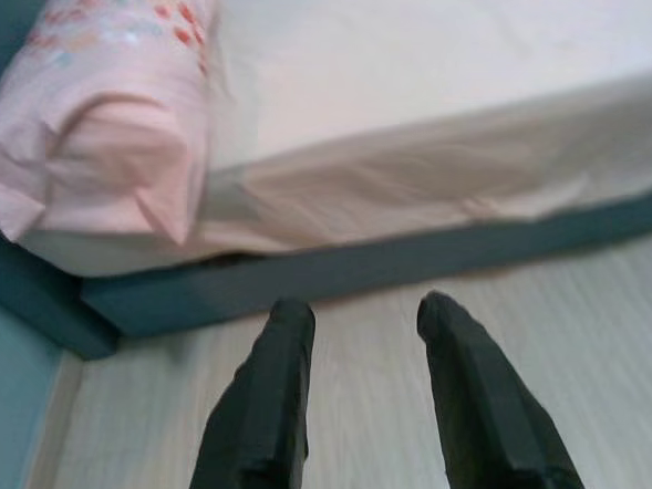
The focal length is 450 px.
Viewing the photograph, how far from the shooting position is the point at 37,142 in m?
0.563

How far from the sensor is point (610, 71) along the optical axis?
2.110ft

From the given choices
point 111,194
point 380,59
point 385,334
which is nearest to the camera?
point 111,194

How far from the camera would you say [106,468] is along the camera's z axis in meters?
0.825

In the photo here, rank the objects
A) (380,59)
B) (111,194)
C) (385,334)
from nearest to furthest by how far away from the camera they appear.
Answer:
(111,194) < (380,59) < (385,334)

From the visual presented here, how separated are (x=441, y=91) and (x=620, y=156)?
1.031ft

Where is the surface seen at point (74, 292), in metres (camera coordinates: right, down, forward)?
(-0.457, 0.088, 0.828)

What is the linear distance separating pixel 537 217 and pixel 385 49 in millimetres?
390

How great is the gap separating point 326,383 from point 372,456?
15.5 cm

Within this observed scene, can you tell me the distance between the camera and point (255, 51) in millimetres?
838

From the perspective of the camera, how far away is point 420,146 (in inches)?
25.83

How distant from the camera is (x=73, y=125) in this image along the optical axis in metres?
0.563

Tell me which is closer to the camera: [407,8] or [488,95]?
[488,95]

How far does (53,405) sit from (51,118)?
0.582m

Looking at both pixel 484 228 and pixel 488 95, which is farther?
pixel 484 228

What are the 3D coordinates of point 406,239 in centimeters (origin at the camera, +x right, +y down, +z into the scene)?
(14.5, -0.9, 80.7)

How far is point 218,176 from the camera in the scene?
657 mm

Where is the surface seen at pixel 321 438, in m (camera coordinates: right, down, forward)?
(-0.007, 0.340, 0.792)

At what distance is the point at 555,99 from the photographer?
63.8 cm

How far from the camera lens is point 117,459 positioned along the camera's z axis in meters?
0.831

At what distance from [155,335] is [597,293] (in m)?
0.909

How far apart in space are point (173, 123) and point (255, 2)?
1.759 ft

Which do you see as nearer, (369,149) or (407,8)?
(369,149)
